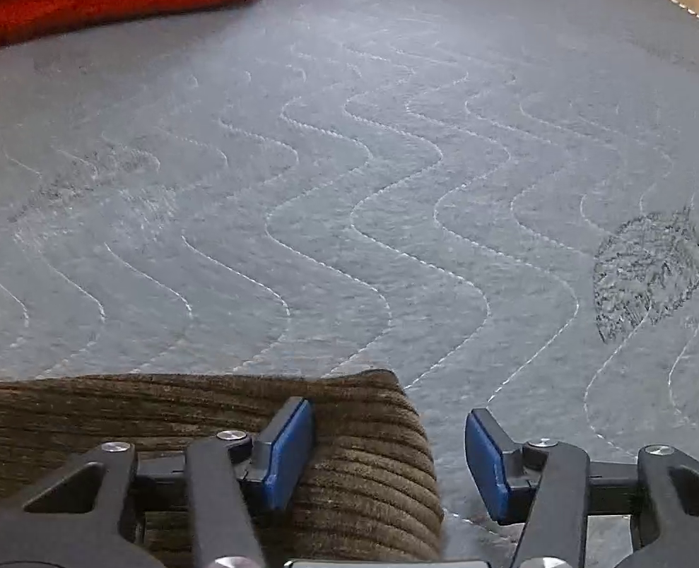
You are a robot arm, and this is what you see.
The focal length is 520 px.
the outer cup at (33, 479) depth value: not in this picture
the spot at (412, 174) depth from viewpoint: 31.5 centimeters
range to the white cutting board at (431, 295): no white cutting board visible
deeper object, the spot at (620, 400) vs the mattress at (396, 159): the mattress at (396, 159)
